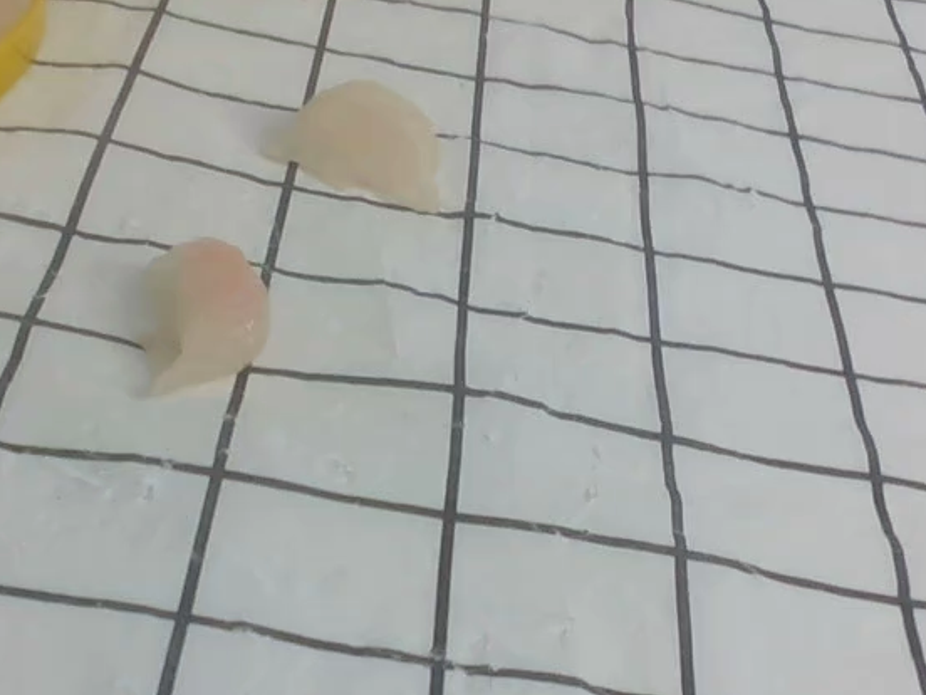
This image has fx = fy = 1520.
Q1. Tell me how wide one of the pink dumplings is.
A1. It measures about 2.9 centimetres.

